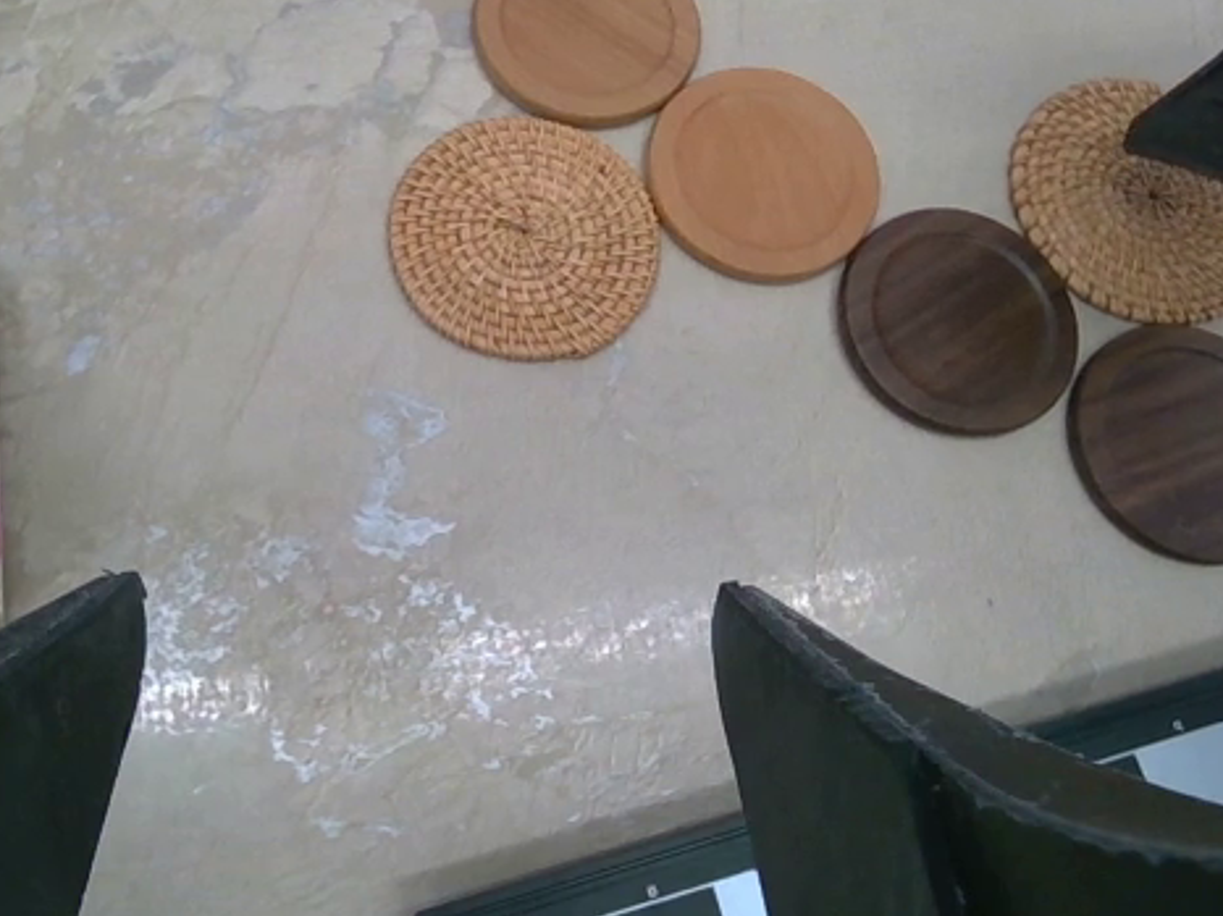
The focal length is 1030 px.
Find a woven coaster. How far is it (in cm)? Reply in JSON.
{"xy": [1158, 242], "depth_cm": 39.2}
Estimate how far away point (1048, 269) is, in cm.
38.4
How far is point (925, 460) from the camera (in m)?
0.36
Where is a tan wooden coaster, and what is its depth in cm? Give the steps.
Location: (586, 22)
Edge pixels: (476, 27), (699, 27)
Apparent span = 699 − 476 = 223 px
Actual span ≈ 8.9 cm
Depth = focal length × actual span / apparent span = 1030 × 8.9 / 223 = 41.1 cm
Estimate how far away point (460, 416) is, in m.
0.36
